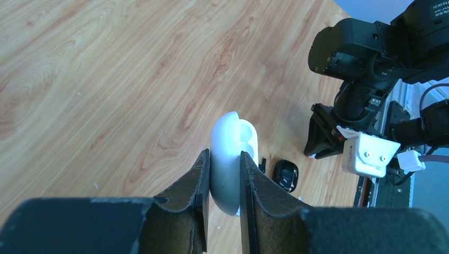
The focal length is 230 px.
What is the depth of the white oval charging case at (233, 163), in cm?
13.7
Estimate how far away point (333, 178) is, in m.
0.45
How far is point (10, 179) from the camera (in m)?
0.25
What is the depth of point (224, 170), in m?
0.13
